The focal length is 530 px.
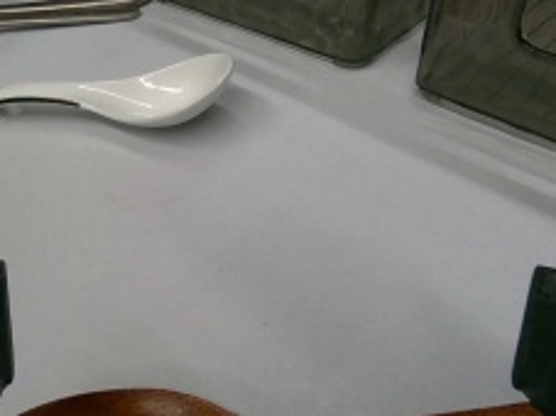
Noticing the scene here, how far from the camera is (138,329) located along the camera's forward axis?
155 millimetres

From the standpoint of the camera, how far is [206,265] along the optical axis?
172 mm

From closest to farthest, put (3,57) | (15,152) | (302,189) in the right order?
(302,189) < (15,152) < (3,57)

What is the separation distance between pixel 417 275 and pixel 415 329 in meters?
0.019

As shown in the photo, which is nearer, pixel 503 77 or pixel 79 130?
pixel 503 77

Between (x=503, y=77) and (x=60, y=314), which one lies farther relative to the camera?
(x=503, y=77)

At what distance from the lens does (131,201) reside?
0.637 feet

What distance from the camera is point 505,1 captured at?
7.21 inches

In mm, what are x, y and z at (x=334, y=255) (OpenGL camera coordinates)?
(17, -15, -172)

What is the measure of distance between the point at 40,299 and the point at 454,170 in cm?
14.9

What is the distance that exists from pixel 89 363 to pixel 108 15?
0.722 feet

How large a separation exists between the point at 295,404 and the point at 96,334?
0.207ft

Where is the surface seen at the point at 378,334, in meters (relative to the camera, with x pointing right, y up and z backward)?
(0.028, -0.035, -0.152)

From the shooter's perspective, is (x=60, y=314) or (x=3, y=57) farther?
(x=3, y=57)

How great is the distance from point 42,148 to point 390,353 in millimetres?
165

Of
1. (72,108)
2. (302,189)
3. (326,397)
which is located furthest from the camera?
(72,108)

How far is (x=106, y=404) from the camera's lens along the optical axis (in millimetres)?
110

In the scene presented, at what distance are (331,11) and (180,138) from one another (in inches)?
3.33

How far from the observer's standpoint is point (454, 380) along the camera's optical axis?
14.2cm

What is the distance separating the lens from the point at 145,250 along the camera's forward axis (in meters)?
0.177

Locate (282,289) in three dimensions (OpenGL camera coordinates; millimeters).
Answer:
(1, -25, -164)

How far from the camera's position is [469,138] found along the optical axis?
20.9 centimetres

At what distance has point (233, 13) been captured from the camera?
274mm
